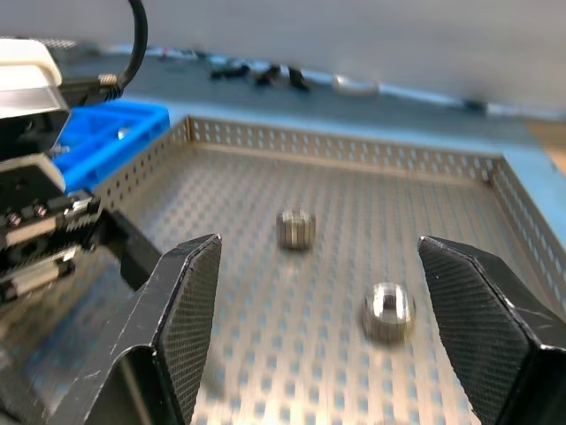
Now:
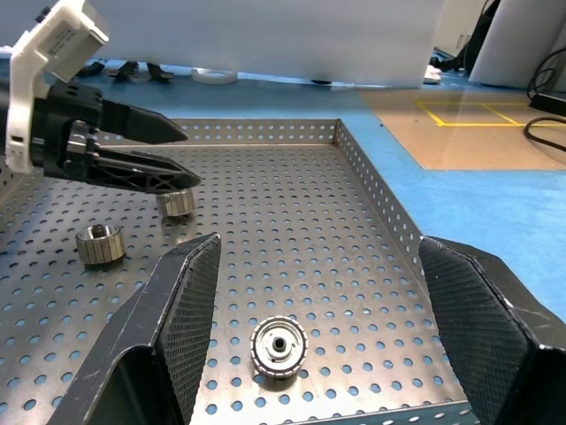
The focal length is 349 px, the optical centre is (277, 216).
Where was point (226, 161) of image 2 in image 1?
[356, 188]
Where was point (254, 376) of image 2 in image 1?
out of view
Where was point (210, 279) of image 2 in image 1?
on the gripper
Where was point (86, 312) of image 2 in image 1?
hidden
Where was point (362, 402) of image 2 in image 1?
out of view
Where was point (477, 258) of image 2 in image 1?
on the gripper
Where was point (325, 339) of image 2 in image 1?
out of view
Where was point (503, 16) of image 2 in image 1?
out of view
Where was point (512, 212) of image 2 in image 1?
out of view
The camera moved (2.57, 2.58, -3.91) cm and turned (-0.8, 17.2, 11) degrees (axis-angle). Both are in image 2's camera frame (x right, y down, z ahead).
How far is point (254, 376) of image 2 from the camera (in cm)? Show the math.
Match in image 1: out of view, so can't triangulate
Depth by eye ≈ 22.1 cm
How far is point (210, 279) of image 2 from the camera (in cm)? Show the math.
Match in image 1: it moves with the camera, so can't triangulate
Depth by eye ≈ 9.4 cm
